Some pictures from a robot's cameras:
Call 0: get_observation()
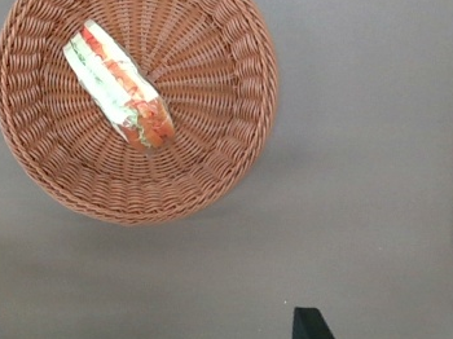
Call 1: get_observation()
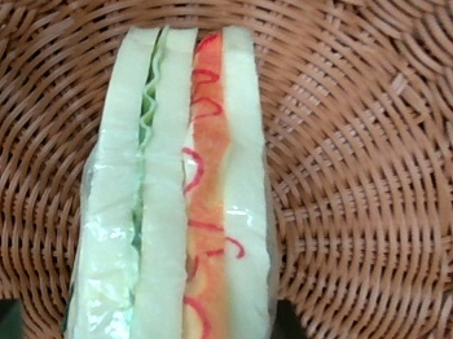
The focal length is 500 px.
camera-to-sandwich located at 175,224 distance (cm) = 13
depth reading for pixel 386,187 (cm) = 21
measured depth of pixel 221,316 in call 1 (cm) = 12
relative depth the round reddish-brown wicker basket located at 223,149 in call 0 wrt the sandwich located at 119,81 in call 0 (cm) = 10
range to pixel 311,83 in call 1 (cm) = 20
